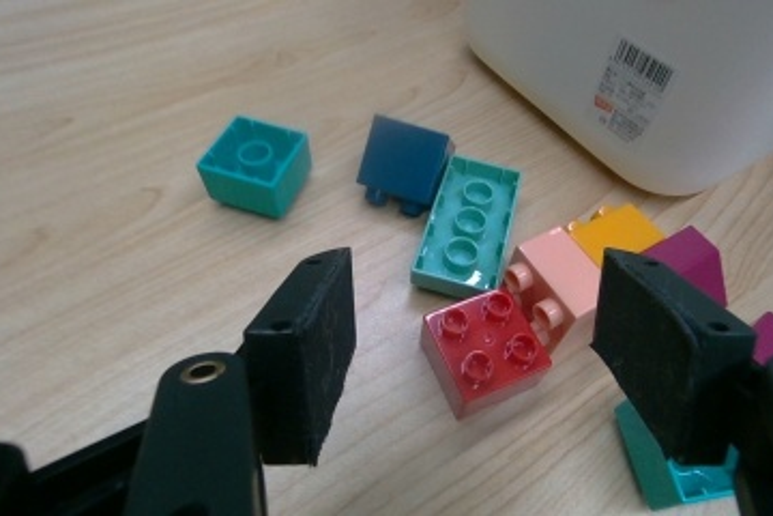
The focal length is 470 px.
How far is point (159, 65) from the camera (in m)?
0.241
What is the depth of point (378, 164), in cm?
18.8
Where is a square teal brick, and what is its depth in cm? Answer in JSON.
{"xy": [256, 162], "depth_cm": 18.8}
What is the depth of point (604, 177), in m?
0.224
